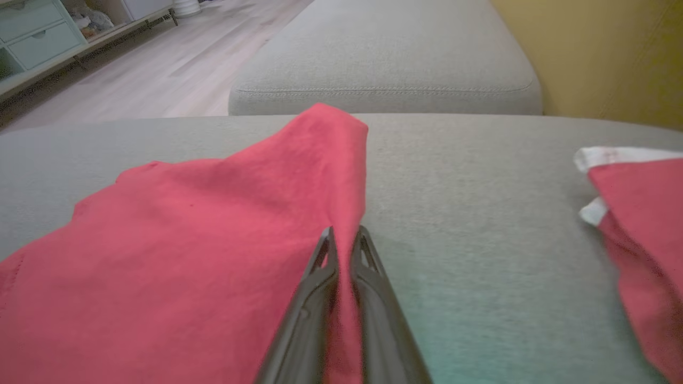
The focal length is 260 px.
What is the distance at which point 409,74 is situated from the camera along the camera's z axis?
0.405 meters

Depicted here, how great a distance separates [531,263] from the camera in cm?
14.9

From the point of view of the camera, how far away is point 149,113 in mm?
1198

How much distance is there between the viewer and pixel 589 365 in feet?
0.376

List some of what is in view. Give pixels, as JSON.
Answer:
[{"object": "garment", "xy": [213, 235]}]

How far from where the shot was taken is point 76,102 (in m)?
1.407

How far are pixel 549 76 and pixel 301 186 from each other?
21.07 inches

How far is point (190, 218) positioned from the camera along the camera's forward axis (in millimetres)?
144

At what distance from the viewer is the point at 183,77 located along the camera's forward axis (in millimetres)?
1448

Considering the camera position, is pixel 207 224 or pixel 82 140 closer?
pixel 207 224

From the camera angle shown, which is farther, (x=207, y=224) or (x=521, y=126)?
(x=521, y=126)

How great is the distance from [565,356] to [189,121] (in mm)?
401

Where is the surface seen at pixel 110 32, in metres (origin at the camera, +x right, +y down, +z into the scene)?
(-1.685, -1.316, 1.808)

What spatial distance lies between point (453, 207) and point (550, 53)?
0.477 metres

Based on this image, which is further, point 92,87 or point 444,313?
point 92,87

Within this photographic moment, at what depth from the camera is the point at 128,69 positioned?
1674 mm

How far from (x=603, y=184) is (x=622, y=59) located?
32.1 cm

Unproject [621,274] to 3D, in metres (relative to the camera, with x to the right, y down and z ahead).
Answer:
(0.151, 0.033, 0.135)
